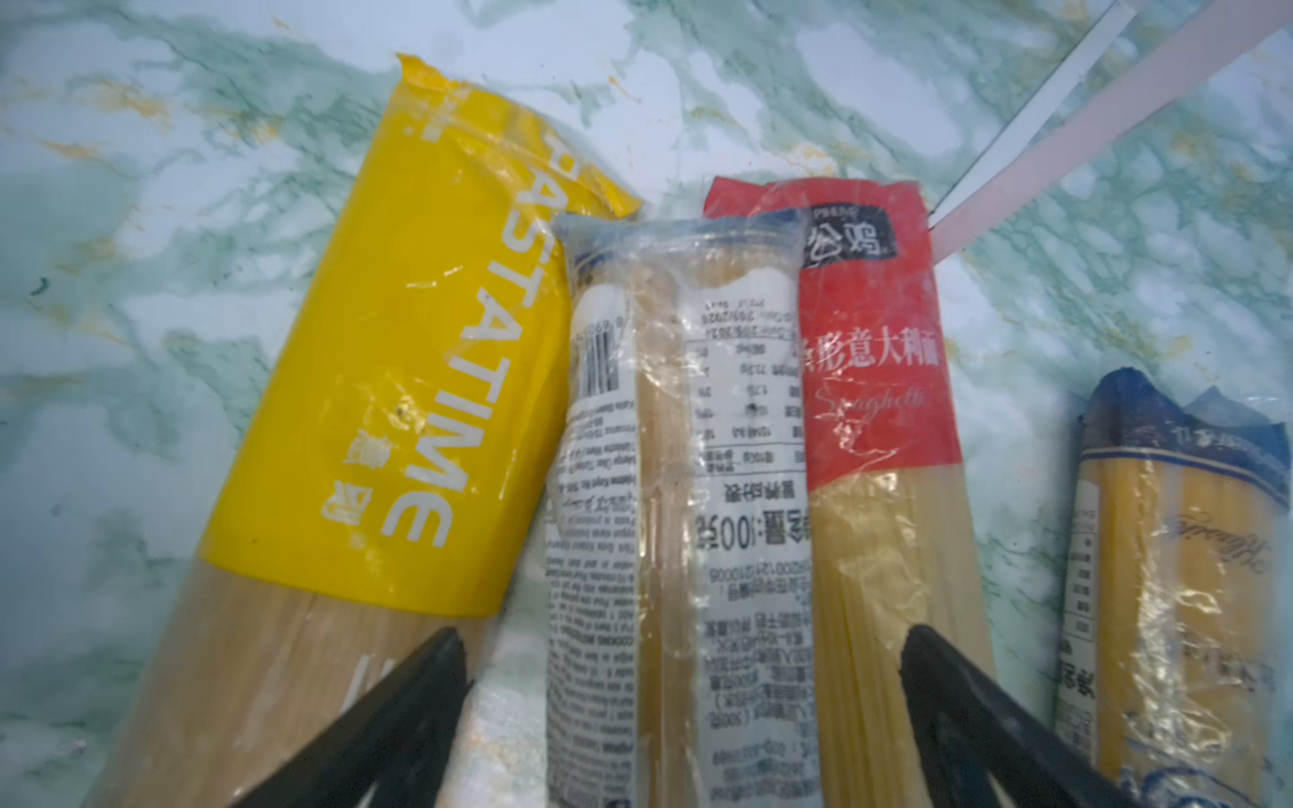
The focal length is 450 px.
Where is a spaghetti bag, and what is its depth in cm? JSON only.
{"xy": [679, 574], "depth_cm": 10.7}
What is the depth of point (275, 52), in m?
0.167
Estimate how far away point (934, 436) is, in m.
0.143
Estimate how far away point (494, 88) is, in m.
0.178
